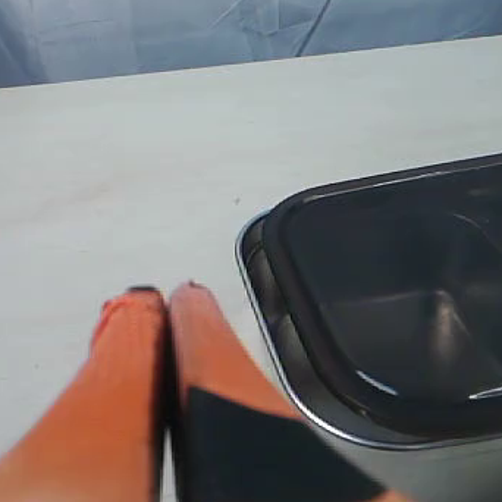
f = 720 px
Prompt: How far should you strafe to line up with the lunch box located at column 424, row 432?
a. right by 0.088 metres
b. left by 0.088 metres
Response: a

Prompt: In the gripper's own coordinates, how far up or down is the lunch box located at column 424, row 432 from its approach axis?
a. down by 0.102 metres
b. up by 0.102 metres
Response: a

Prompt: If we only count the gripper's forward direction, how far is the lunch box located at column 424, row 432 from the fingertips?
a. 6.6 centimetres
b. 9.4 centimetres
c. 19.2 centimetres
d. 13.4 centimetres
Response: b

